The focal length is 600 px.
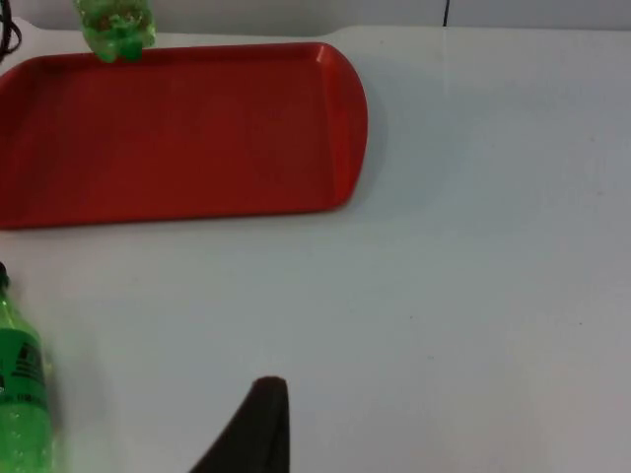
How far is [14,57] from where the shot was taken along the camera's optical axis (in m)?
0.70

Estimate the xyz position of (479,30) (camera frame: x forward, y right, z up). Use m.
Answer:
(0.710, 0.193, 0.262)

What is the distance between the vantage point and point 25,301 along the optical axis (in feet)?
1.58

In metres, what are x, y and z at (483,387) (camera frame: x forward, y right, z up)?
(0.421, 0.118, -0.094)

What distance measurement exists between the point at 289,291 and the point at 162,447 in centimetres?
14.9

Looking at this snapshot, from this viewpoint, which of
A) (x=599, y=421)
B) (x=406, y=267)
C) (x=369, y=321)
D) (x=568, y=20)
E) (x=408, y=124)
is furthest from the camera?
(x=568, y=20)

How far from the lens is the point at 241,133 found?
601mm

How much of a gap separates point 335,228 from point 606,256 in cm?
22.2

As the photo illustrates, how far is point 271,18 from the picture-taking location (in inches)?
28.78

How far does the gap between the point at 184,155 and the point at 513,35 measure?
0.41m

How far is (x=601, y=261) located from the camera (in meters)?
0.49

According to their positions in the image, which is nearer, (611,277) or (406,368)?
(406,368)

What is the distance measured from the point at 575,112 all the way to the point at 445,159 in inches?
5.98

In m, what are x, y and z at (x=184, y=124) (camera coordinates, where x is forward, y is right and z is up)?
(0.613, -0.132, 0.131)

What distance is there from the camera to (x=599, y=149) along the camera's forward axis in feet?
1.88

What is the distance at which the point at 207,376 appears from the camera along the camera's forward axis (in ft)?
1.42

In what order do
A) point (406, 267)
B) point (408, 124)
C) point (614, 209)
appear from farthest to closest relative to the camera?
1. point (408, 124)
2. point (614, 209)
3. point (406, 267)

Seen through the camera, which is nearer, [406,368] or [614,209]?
[406,368]

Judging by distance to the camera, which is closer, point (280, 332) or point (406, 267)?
point (280, 332)

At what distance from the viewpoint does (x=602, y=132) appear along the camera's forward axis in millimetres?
588

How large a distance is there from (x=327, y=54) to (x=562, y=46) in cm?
26.5

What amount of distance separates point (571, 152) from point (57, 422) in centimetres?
49.4

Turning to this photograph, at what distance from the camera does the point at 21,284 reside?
0.49 metres
